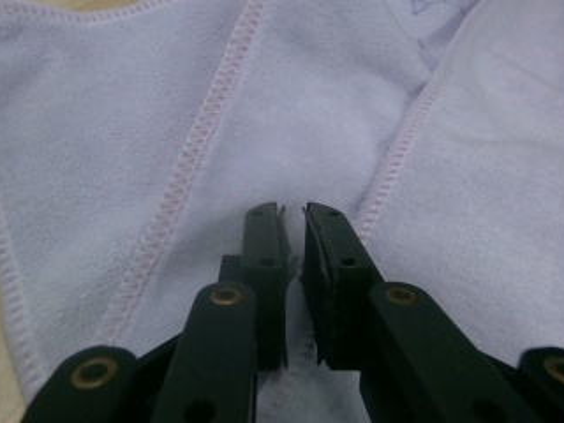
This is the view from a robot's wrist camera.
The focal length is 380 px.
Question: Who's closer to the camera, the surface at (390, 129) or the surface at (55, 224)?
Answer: the surface at (55, 224)

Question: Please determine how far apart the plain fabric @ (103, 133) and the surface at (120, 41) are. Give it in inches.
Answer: around 1.5 in

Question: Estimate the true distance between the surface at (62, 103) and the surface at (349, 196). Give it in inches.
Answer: around 3.5 in

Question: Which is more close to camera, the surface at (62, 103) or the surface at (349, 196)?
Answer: the surface at (62, 103)

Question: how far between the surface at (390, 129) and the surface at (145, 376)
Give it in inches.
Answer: around 5.0 in

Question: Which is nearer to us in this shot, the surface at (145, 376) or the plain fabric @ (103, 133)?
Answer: the surface at (145, 376)

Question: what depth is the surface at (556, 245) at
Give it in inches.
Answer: around 5.9 in

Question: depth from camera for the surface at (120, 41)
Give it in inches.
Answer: around 4.7 in

